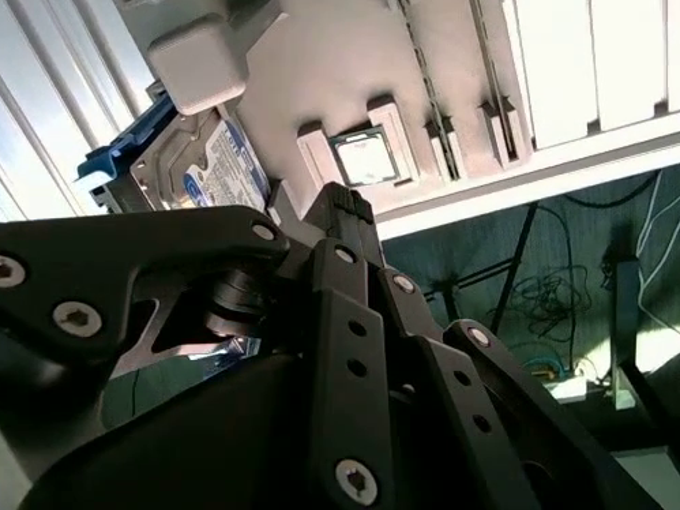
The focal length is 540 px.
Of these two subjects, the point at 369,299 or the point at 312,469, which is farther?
the point at 369,299

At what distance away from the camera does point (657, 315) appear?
1.487 m

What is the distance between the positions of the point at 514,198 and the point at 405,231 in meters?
0.078

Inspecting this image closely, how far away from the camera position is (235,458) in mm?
69

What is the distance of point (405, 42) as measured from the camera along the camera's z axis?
1.048ft

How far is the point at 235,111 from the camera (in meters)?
0.341

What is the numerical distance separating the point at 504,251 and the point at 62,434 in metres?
1.394

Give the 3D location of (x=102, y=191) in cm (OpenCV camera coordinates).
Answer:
(-9.5, -2.5, 21.0)

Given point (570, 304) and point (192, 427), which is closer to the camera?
point (192, 427)

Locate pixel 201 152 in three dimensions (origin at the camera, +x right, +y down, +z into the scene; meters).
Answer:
(-0.070, -0.052, 0.268)

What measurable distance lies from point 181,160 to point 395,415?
0.190 m

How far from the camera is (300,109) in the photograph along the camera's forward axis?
0.341 metres

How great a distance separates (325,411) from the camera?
0.073 m

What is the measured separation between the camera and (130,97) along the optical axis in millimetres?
346

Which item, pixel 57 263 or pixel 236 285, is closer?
pixel 57 263

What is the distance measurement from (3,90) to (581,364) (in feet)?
5.247

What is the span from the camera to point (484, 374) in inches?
4.41
